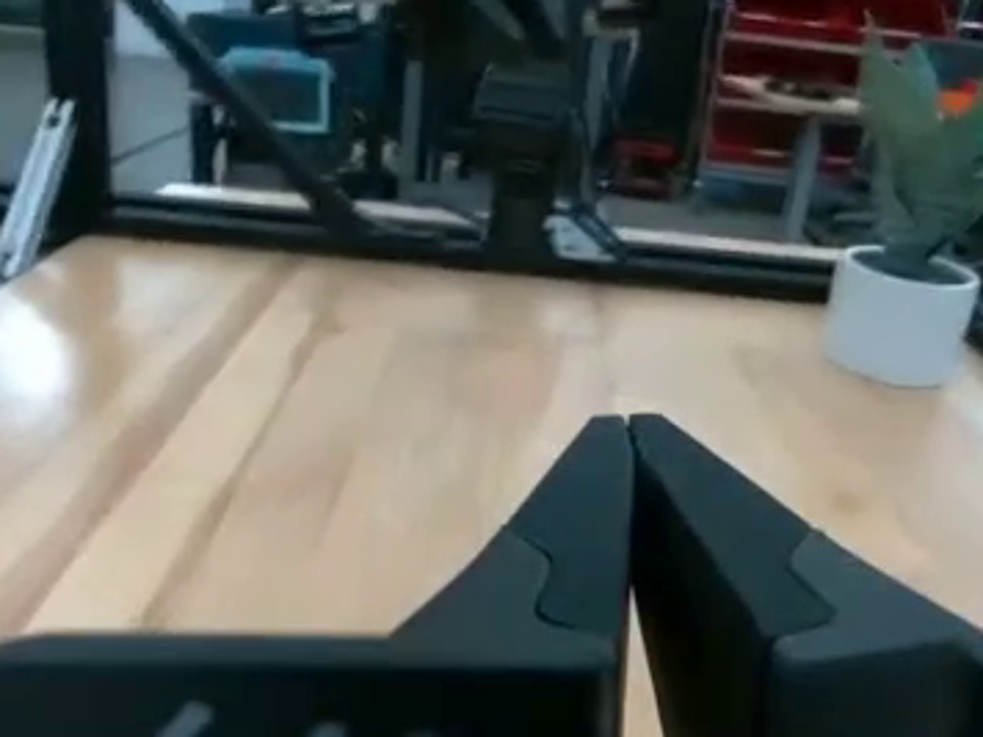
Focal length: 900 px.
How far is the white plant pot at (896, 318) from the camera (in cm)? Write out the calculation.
Actual size ≈ 8.9 cm
Edge pixels: (830, 305), (965, 332)
Size in the image = √((965 - 830)² + (332 - 305)²) = 138 px
Distance from the camera = focal length × actual size / size in the image = 900 × 8.9 / 138 = 58.0 cm
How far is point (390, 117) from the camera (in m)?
2.790
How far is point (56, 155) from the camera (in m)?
0.674
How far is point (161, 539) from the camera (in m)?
0.370
